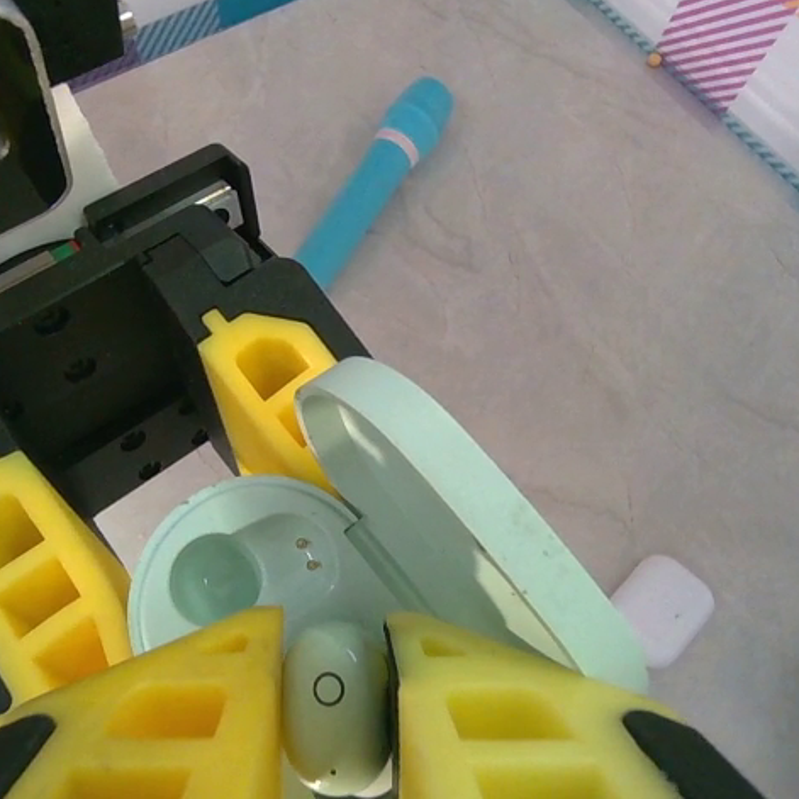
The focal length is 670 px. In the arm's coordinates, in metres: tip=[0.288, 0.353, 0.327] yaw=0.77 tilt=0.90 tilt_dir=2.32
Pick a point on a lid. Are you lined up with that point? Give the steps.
Lid: at (362, 430)
Where the gripper would land if lowered vertically: (337, 645)
Offset right in the image ≈ 0.002 m
Offset up in the image ≈ 0.024 m
Image right, in the arm's axes = (cos(yaw), sin(yaw)) = (cos(0.77), sin(0.77)) = (0.718, 0.696)
Image up, in the arm's axes = (-sin(yaw), cos(yaw)) = (-0.696, 0.718)
Move = offset right × image right + offset up × image up = 0.002 × (0.718, 0.696) + 0.024 × (-0.696, 0.718) = (-0.015, 0.019) m
New position = tip + move = (0.288, 0.353) + (-0.015, 0.019) = (0.273, 0.372) m
Distance to move = √((-0.015)² + 0.019²) = 0.024 m
Lined up (within 0.02 m)? 0.024 ≥ 0.02, so no
